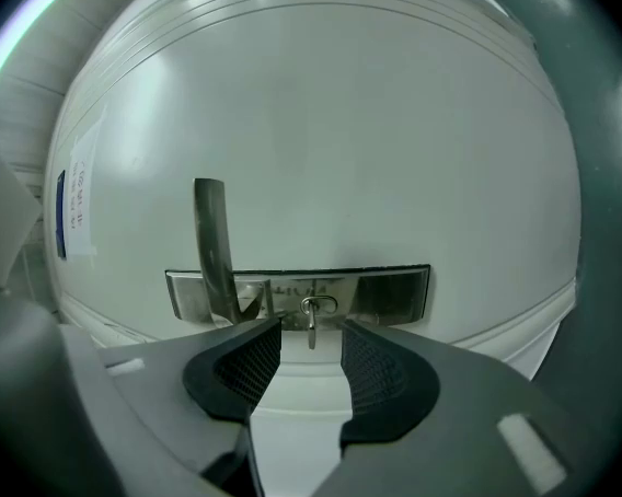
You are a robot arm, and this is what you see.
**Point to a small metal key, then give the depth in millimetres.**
(310, 316), 158 mm

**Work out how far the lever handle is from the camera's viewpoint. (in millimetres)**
117 mm, roughly.

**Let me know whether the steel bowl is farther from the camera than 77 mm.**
I don't see any steel bowl in this image.

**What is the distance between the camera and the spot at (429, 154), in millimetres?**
132 mm, roughly.

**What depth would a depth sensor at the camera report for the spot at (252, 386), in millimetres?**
Roughly 67 mm.

